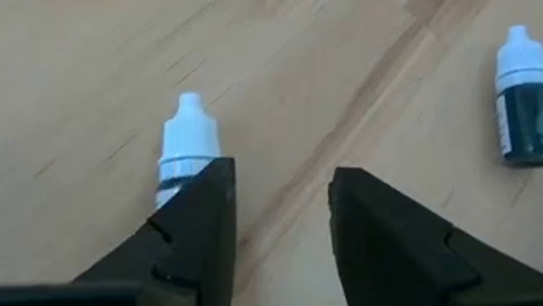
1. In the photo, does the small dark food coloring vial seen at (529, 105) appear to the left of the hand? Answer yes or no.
No.
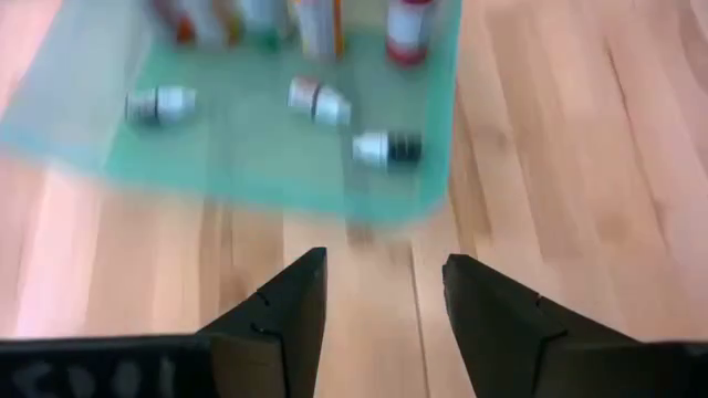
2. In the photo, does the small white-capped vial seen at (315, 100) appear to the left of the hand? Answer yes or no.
Yes.
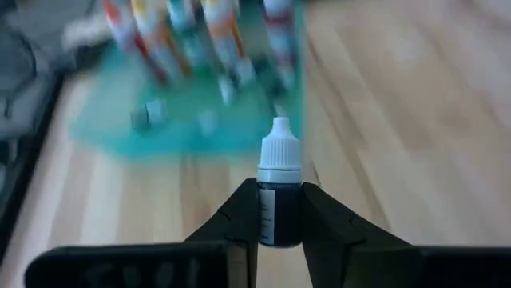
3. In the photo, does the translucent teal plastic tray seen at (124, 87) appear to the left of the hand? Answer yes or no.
Yes.
